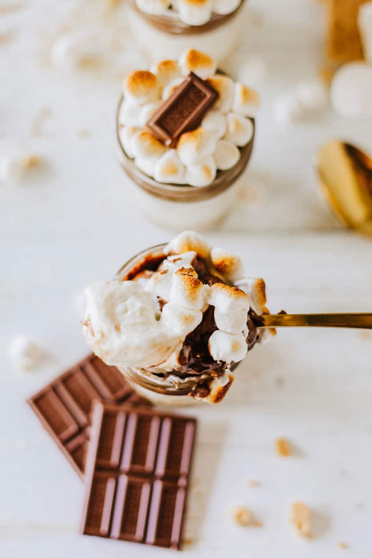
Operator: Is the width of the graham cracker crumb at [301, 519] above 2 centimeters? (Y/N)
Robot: N
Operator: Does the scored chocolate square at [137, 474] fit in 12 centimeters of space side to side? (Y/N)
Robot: Y
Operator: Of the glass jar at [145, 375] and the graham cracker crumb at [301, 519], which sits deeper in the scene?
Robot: The graham cracker crumb is more distant.
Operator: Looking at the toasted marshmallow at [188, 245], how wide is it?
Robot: Somewhere near 1.3 centimeters.
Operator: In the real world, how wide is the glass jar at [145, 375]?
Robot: It's about 6.9 centimeters across.
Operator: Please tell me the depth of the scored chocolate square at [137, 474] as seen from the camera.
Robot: Maybe 43.3 centimeters.
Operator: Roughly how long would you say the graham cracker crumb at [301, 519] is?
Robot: around 1.8 centimeters
